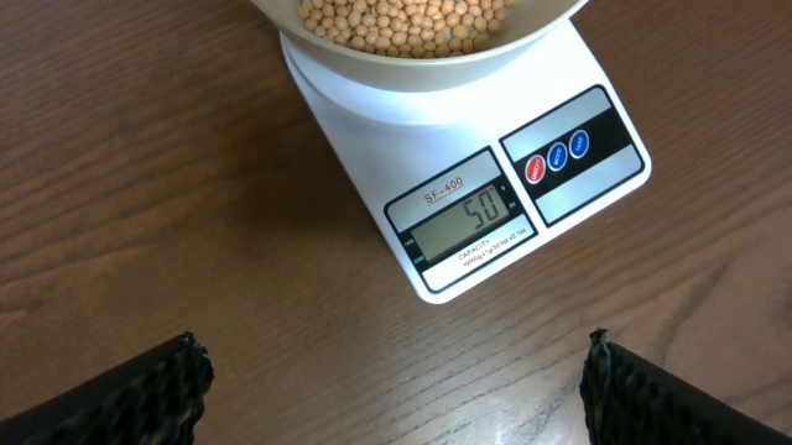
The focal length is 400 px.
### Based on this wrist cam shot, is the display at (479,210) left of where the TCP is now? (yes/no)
No

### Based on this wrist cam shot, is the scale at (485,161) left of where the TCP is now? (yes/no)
No

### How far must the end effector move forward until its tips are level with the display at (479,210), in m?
About 0.126 m

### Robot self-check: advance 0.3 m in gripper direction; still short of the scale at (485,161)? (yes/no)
No

